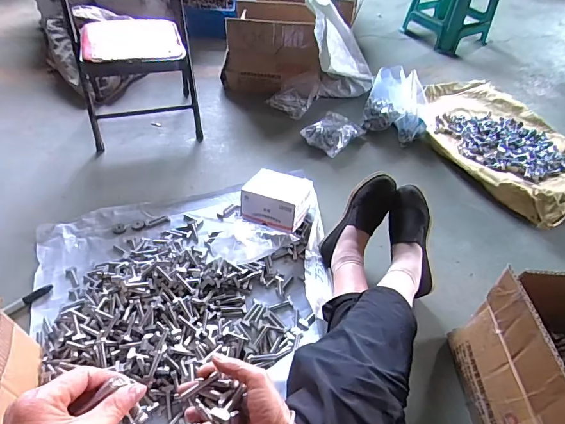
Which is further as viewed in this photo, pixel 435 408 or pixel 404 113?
pixel 404 113

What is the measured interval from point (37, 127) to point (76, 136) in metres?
0.152

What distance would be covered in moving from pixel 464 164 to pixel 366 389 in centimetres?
90.8

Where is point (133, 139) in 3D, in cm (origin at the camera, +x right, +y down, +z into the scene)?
(-48.4, -23.4, 119.8)

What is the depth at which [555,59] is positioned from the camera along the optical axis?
1.818 m

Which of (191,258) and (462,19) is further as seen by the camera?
(462,19)

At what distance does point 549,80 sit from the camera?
1.595m

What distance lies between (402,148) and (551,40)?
1.379 m

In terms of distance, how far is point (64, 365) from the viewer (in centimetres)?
67.7

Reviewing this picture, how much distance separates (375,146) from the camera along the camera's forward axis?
4.116 ft

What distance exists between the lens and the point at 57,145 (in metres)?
1.151

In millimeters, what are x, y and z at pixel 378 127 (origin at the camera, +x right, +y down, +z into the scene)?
(334, -294, 1286)

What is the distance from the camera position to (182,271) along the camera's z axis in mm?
793

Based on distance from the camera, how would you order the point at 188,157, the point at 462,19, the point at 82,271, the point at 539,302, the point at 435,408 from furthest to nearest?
the point at 462,19 → the point at 188,157 → the point at 82,271 → the point at 539,302 → the point at 435,408

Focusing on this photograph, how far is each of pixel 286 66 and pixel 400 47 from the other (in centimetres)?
75.2

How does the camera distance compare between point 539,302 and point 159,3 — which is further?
point 159,3

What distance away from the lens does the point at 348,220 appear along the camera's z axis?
0.827 meters

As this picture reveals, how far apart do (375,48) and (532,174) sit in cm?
100.7

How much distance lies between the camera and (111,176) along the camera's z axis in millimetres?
1065

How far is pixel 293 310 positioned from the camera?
79.8cm

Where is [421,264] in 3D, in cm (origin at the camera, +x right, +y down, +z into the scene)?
(28.5, 10.8, 75.7)

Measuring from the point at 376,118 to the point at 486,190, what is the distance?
16.24 inches

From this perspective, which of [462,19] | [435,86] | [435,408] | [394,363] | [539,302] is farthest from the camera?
[462,19]
